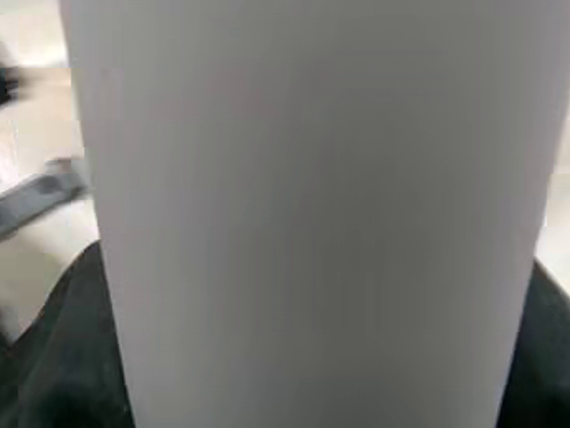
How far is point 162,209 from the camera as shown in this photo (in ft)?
0.196

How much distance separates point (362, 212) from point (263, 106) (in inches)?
0.50

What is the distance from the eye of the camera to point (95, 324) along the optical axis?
6.4cm

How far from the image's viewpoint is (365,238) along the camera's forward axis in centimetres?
5.9

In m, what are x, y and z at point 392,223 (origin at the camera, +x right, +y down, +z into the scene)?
(0.009, 0.001, 0.059)

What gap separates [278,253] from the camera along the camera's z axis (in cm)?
5.9

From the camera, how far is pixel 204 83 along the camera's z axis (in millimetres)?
54

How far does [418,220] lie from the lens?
0.195 feet

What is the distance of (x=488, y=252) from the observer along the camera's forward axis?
0.063m

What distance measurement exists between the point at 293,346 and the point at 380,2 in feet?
0.097

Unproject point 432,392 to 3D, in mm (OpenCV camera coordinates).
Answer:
(13, 16, 60)

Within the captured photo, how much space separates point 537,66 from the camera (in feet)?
0.185

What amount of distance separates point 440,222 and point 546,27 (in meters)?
0.018

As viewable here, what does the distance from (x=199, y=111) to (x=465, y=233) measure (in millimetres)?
26

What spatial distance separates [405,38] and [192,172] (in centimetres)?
2.1

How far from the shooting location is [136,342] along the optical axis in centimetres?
5.8

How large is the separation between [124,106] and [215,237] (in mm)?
14

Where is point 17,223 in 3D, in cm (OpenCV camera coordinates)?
(-7.0, 0.3, 16.9)
